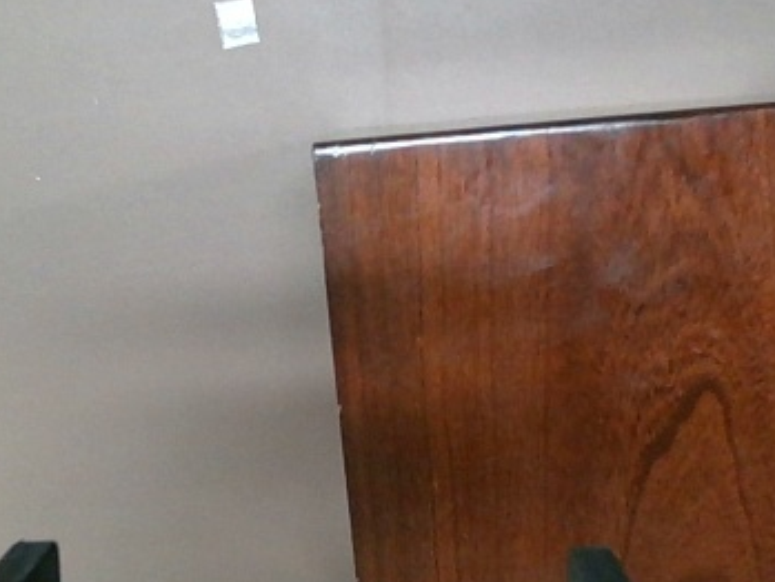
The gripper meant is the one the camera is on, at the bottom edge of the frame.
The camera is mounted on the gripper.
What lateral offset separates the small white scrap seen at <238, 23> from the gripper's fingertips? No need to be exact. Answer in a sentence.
The side-to-side move that centers the gripper on the small white scrap seen at <238, 23> is 7 centimetres to the left.

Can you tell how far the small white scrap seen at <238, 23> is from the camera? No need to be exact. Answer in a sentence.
Seen from the camera, the small white scrap seen at <238, 23> lies at a depth of 55 centimetres.

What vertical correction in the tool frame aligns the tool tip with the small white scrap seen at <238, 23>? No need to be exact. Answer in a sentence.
On the wrist cam picture, the small white scrap seen at <238, 23> is away from where the fingers aim, vertically, by 17 centimetres up.

